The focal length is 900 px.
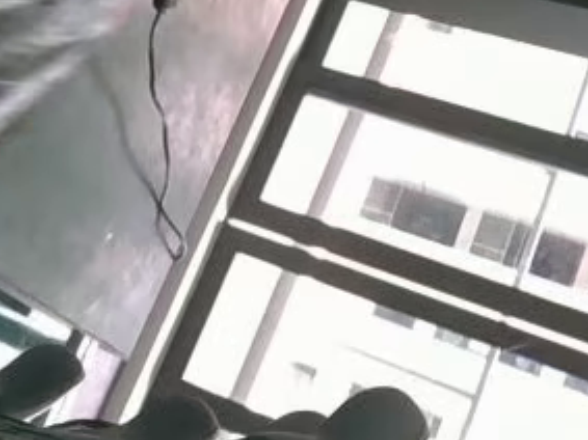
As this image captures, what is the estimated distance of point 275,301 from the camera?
319.9 centimetres

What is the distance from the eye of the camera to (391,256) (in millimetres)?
3188

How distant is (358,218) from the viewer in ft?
10.744

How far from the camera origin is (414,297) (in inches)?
122.05

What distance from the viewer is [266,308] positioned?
3193mm

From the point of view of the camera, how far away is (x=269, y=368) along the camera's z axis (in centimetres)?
310.8

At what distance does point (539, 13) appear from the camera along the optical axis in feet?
1.143
